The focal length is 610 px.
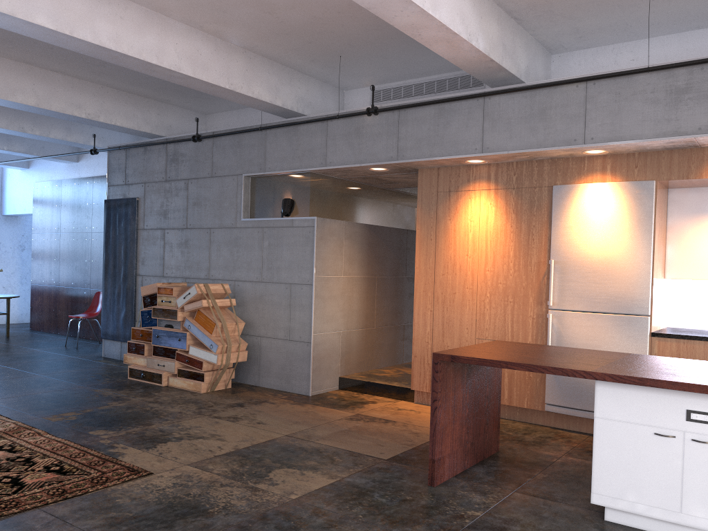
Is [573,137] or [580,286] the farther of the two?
[580,286]

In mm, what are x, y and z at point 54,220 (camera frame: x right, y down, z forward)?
(-6704, -1207, 12596)

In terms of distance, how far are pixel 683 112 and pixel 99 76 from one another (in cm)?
702

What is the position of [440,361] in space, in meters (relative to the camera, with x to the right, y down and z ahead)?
(0.43, 0.59, 4.38)

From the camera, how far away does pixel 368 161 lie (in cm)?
687

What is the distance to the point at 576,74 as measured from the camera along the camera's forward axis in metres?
6.60

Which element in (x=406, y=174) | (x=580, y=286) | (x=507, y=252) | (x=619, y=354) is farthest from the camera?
(x=406, y=174)

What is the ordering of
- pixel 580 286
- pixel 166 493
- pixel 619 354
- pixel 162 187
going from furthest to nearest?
pixel 162 187 → pixel 580 286 → pixel 619 354 → pixel 166 493

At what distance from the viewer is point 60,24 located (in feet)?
17.0

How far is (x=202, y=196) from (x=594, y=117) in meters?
5.29

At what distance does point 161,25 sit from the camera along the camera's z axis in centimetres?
599

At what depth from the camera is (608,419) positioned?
12.5ft

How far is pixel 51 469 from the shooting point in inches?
175

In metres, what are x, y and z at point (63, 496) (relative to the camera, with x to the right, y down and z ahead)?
(-2.05, 1.41, 3.97)

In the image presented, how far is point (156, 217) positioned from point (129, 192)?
796mm

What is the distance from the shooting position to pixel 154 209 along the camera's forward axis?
9.06 m

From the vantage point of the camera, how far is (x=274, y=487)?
4285 millimetres

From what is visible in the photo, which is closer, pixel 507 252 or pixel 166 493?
pixel 166 493

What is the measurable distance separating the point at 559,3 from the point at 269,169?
391 cm

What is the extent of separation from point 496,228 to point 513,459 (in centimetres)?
249

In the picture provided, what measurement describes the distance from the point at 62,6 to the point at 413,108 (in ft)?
11.0

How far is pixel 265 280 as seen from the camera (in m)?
7.77

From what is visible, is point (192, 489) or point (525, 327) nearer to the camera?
point (192, 489)
